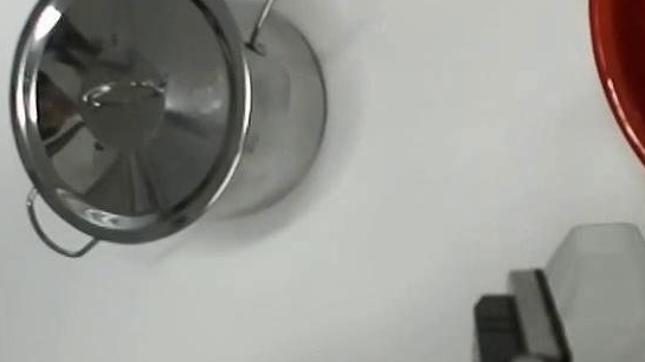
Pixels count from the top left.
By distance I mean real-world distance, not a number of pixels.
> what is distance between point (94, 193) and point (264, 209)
0.071 m
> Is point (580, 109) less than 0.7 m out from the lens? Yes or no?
Yes
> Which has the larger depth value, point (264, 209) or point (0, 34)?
Point (0, 34)
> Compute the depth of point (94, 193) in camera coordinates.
0.318 m
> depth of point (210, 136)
0.297 m
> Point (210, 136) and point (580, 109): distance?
0.131 m
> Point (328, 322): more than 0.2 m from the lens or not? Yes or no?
Yes
